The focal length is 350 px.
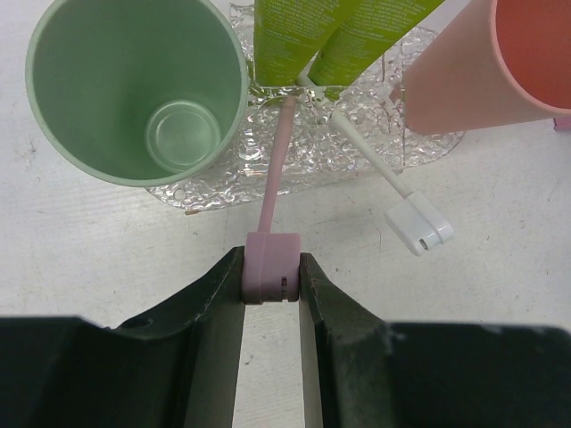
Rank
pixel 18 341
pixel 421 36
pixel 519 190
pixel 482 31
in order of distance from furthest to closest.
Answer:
1. pixel 519 190
2. pixel 421 36
3. pixel 482 31
4. pixel 18 341

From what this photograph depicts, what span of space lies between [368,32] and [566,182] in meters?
0.276

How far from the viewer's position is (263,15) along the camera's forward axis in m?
0.160

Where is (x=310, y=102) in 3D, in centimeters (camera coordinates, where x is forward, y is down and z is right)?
(20.7, -6.8, 1.6)

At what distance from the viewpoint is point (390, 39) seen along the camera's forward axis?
0.177 m

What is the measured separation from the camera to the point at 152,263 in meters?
0.274

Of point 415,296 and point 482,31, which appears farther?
point 415,296

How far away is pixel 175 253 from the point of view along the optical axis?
10.87 inches

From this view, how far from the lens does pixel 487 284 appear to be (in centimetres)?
31.8

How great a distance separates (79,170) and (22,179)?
0.041 metres

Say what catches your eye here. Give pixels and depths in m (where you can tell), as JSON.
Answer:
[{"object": "green cup", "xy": [133, 89], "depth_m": 0.215}, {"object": "white toothbrush", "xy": [384, 170], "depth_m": 0.190}, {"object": "pink toothbrush", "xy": [276, 170], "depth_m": 0.180}, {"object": "salmon cup", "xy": [500, 62], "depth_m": 0.165}, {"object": "clear bumpy tray", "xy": [313, 157]}]

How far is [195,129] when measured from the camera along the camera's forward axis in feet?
0.880

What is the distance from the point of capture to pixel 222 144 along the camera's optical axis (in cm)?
14.5

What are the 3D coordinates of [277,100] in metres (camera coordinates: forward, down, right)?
(0.209, -0.070, -0.004)

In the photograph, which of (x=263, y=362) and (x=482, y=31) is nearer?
(x=482, y=31)

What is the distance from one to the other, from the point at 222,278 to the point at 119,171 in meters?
0.087

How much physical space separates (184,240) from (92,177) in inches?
3.27

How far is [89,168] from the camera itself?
0.460ft
